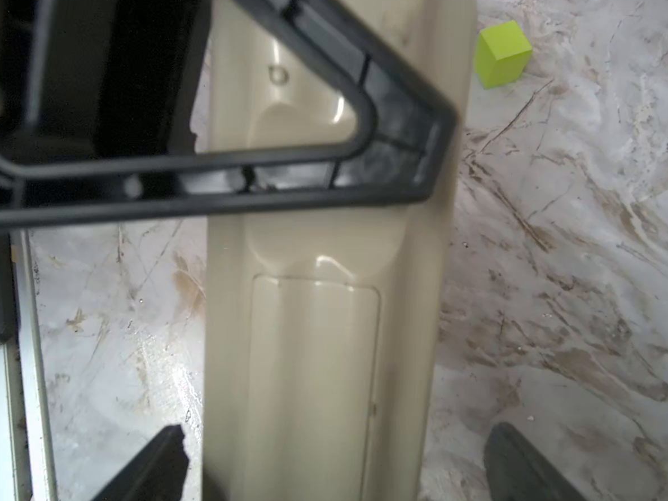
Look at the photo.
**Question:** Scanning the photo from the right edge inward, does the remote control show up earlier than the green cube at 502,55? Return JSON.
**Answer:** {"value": "no"}

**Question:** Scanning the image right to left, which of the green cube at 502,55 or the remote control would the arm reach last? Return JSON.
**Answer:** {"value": "the remote control"}

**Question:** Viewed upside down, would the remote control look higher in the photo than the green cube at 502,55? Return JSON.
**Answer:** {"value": "yes"}

